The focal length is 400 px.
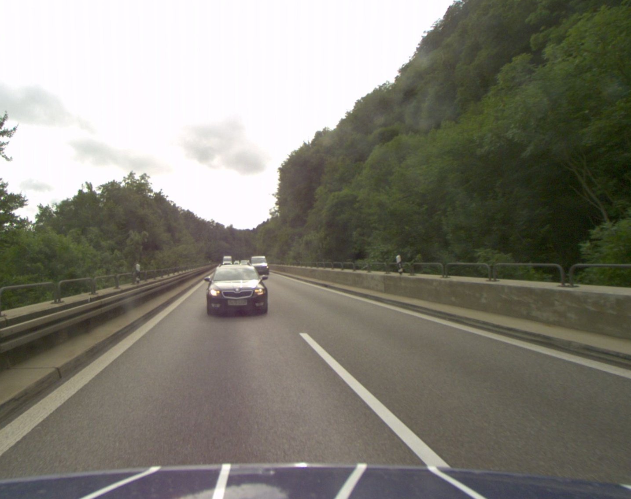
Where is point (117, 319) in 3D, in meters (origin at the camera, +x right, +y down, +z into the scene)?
(-5.28, 1.86, 9.77)

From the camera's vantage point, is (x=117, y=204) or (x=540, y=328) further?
(x=117, y=204)

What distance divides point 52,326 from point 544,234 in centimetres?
1916

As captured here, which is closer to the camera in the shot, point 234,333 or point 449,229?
point 234,333

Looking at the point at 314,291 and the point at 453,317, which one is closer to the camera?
the point at 453,317

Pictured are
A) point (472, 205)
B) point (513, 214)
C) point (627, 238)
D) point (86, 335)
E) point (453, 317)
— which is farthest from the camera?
point (472, 205)

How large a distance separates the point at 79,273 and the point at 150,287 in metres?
10.2

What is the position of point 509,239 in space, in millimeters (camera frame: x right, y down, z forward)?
(8139, -410, 19997)

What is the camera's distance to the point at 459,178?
26.0 m

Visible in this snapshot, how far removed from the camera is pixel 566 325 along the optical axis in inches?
316

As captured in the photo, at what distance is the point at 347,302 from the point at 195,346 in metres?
8.70

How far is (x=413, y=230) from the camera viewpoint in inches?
1021

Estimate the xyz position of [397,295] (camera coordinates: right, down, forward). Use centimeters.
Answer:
(264, 162, 1488)

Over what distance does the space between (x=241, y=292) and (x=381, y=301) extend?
201 inches

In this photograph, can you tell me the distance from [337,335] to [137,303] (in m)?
6.79

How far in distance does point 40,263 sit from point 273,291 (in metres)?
14.8

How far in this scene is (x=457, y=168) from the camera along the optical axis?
84.0 ft

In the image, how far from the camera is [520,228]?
19794mm

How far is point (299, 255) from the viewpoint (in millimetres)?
57279

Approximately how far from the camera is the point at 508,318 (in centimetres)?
948

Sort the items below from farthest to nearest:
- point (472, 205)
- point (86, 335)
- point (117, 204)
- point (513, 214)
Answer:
point (117, 204), point (472, 205), point (513, 214), point (86, 335)

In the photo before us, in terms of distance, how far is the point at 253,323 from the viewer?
10.7m

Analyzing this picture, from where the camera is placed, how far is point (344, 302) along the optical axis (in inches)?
614
